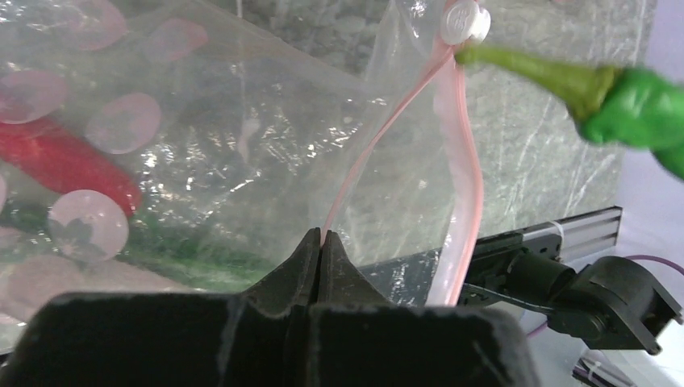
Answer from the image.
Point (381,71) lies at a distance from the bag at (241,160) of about 139 millimetres.
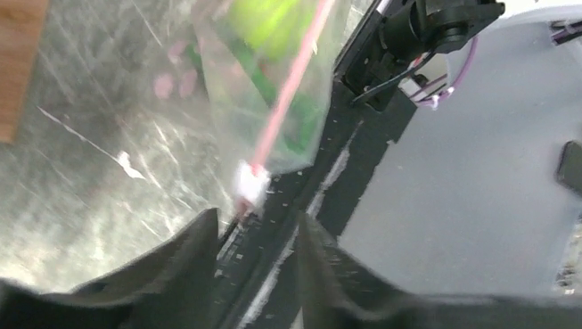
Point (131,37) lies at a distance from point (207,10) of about 89 millimetres.
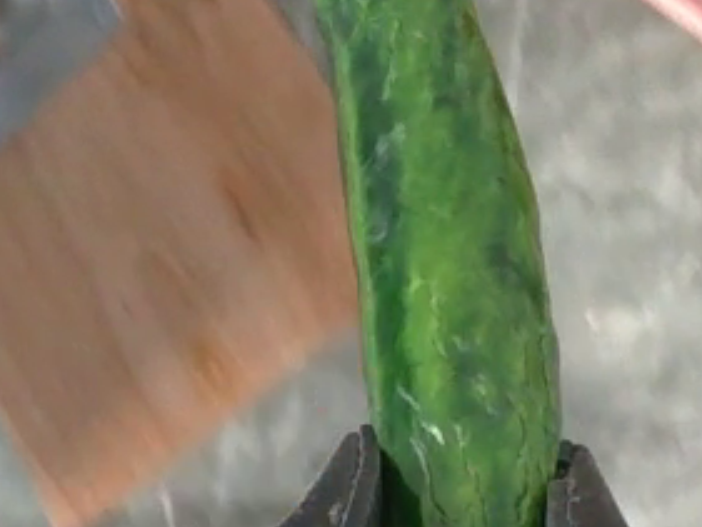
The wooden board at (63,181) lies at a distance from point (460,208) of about 413 millimetres.
